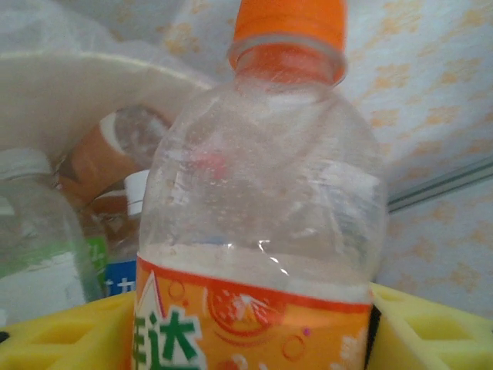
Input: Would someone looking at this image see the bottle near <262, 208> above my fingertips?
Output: yes
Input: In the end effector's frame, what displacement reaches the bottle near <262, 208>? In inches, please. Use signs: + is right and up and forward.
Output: (+0.1, +1.5, -0.4)
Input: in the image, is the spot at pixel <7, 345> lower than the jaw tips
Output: yes
